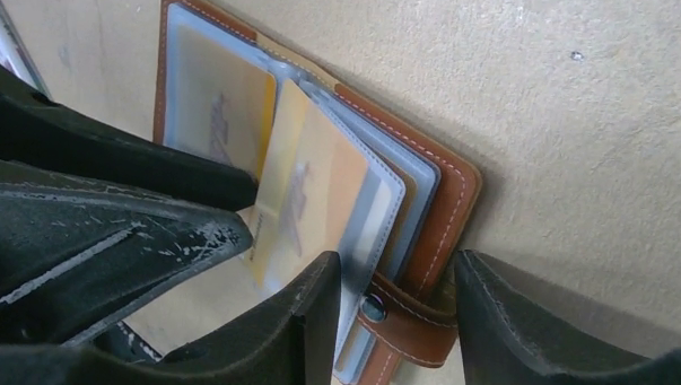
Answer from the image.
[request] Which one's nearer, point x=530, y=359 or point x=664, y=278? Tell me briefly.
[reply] Going with point x=530, y=359.
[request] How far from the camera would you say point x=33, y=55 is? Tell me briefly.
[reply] Roughly 34.3 centimeters from the viewpoint.
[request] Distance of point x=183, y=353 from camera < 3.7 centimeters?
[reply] nope
